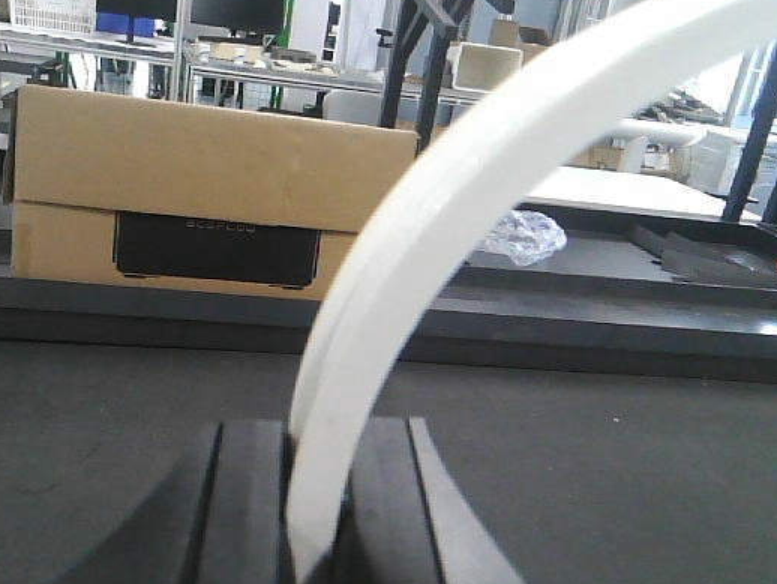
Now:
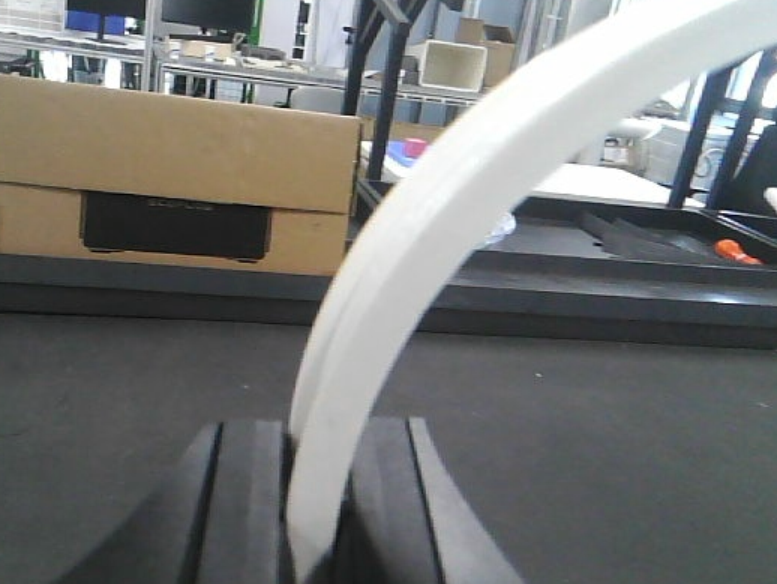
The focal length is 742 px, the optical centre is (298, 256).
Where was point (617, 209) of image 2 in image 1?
[669, 222]
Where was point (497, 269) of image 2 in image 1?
[555, 293]
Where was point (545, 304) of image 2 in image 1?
[615, 335]
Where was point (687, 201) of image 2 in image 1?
[744, 214]
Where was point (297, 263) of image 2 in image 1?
hidden
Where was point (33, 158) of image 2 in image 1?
[64, 176]
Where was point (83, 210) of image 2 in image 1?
[116, 232]
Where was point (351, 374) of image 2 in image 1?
moved
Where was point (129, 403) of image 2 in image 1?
[167, 449]
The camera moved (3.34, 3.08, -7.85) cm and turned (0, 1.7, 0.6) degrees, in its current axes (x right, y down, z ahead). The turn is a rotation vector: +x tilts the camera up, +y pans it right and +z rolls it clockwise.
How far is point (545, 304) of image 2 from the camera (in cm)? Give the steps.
Match in image 1: (615, 335)
Lens distortion: small
Without the rotation = (615, 335) rotated by (0, -1.7, -0.6) degrees = (590, 331)
Parallax in x = 590 - 545 = 45 px
Pixels from centre = 590 - 298 = 292 px
Depth = (focal length * move right - pixels from centre * move ahead) / parallax = (742 * 3.34 - 292 * (-7.85)) / 45 = (2478.28 - (-2292.2)) / 45 = 4770.48 / 45 = 106.0 cm
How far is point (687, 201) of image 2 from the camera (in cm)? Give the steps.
Match in image 1: (744, 214)
Lens distortion: small
Without the rotation = (744, 214) rotated by (0, -1.7, -0.6) degrees = (714, 210)
Parallax in x = 714 - 687 = 27 px
Pixels from centre = 714 - 298 = 416 px
Depth = (focal length * move right - pixels from centre * move ahead) / parallax = (742 * 3.34 - 416 * (-7.85)) / 27 = (2478.28 - (-3265.6)) / 27 = 5743.88 / 27 = 212.7 cm
